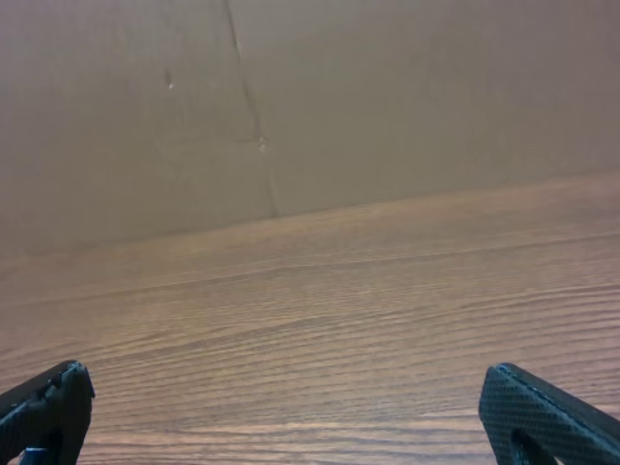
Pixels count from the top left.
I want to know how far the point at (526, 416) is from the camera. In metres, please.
0.081 metres.
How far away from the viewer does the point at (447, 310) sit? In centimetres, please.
39.1 centimetres.
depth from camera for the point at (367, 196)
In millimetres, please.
630 millimetres.
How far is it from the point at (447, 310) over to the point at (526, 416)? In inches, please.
12.8 inches.
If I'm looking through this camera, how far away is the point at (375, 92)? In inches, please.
22.0 inches.
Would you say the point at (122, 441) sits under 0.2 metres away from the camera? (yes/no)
No.
